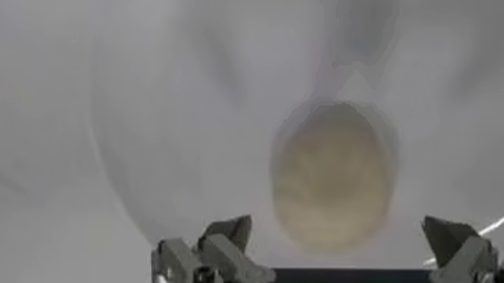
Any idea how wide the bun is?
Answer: 9.0 cm
